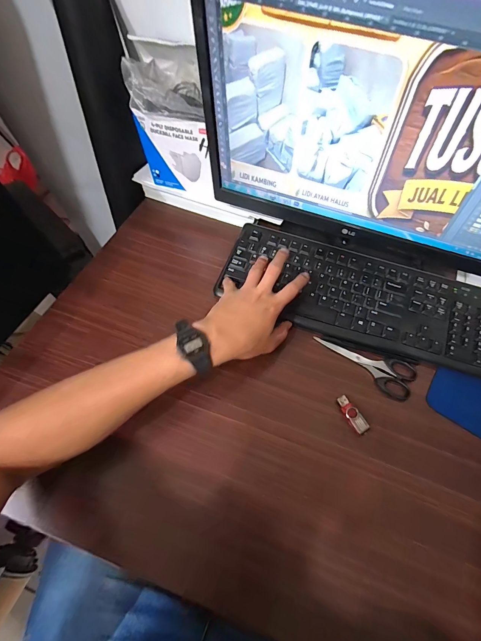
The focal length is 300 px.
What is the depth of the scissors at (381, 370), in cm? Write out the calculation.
Edges: (314, 339), (416, 373)
Real size across the line of sight ≈ 15.6 cm
Size in the image = √((416 − 314)² + (373 − 339)²) = 108 px
Distance = focal length × real size ÷ size in the image = 300 × 15.6 ÷ 108 = 43.3 cm
